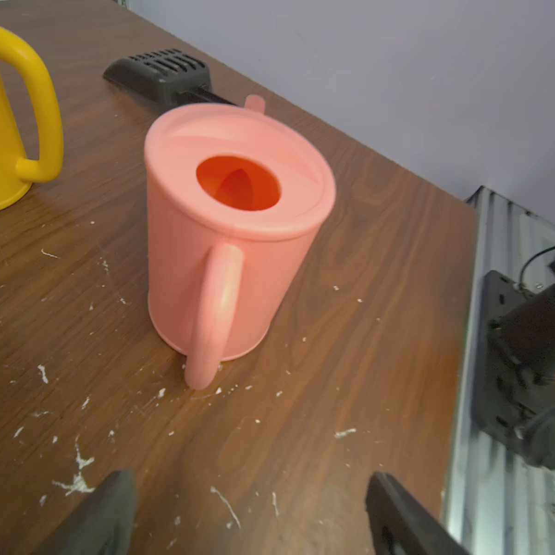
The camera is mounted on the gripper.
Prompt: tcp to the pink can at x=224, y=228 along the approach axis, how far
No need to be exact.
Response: 7 centimeters

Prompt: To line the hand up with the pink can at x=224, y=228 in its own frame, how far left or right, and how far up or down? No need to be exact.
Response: Left: 1 centimeter, up: 5 centimeters

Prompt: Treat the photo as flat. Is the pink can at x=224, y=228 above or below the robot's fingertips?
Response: Above

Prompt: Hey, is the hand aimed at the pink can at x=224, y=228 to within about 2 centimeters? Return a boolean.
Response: False

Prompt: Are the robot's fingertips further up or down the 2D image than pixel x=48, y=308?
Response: Down

